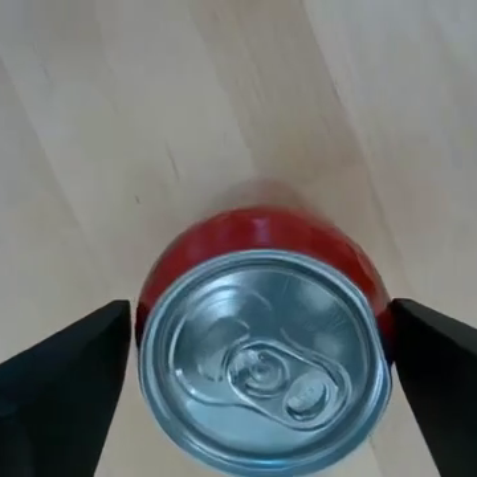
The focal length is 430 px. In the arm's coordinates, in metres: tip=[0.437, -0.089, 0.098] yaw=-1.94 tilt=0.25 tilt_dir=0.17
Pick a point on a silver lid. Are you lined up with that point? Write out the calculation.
Silver lid: at (306, 351)
Where the gripper would land: (251, 318)
Gap right in the picture ≈ 0.013 m
Gap up in the picture ≈ -0.003 m
Picture right, in the arm's axes = (cos(yaw), sin(yaw)) = (cos(-1.94), sin(-1.94)) = (-0.361, -0.933)
Picture up, in the arm's axes = (-sin(yaw), cos(yaw)) = (0.933, -0.361)
Move = gap right × picture right + gap up × picture up = 0.013 × (-0.361, -0.933) + (-0.003) × (0.933, -0.361) = (-0.007, -0.011) m
Goal = tip + move = (0.437, -0.089) + (-0.007, -0.011) = (0.430, -0.100) m
Distance to move = √((-0.007)² + (-0.011)²) = 0.013 m
Lined up (within 0.02 m)? 0.013 < 0.02, so yes
